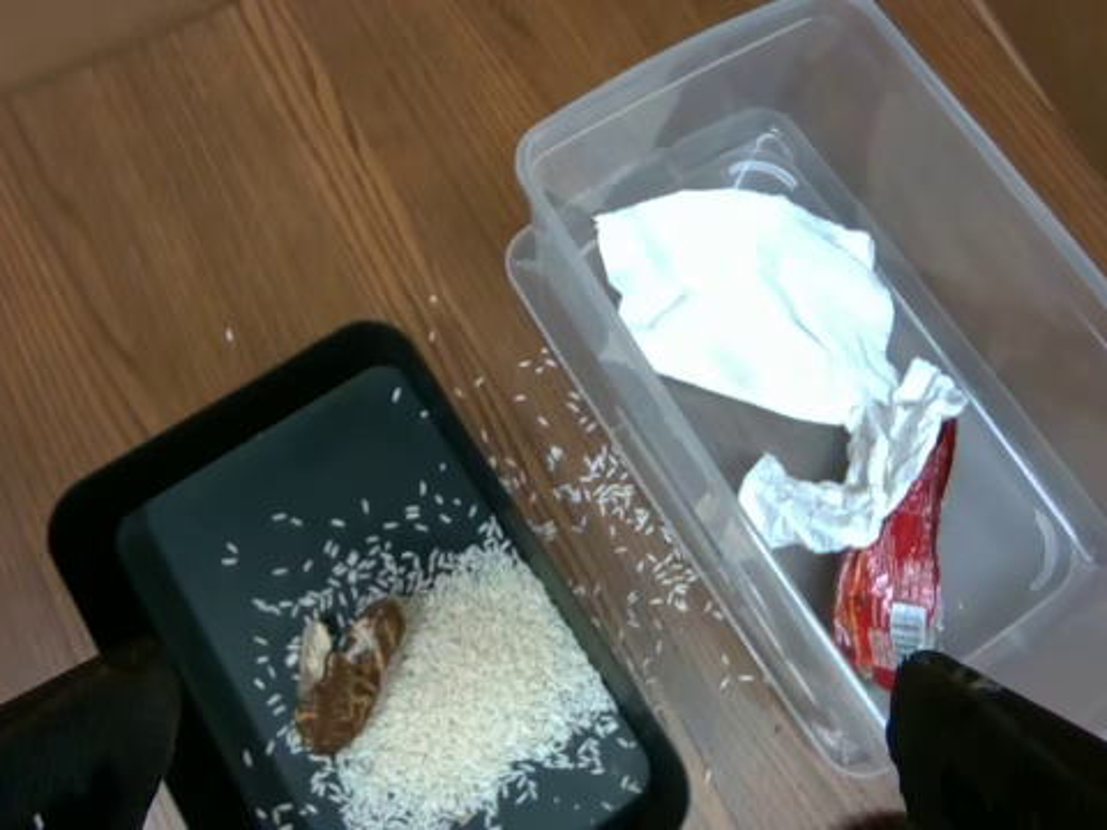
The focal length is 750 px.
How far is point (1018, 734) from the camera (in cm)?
7.2
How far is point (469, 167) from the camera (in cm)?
43.1
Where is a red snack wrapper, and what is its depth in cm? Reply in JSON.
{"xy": [886, 612], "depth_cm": 34.3}
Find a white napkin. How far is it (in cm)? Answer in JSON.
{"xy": [757, 303], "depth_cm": 38.9}
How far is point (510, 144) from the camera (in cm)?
43.6
